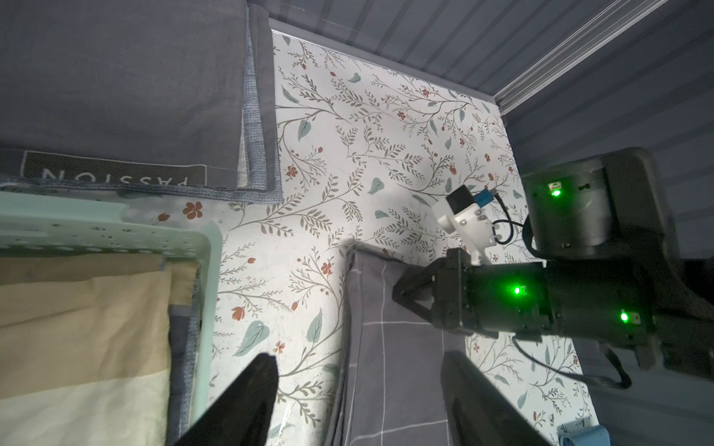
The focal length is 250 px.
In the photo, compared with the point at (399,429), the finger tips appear higher.
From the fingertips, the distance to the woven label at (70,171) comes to 25 cm.
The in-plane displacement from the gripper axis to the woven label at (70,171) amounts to 21 cm left and 4 cm up.
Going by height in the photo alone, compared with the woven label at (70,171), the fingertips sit lower.
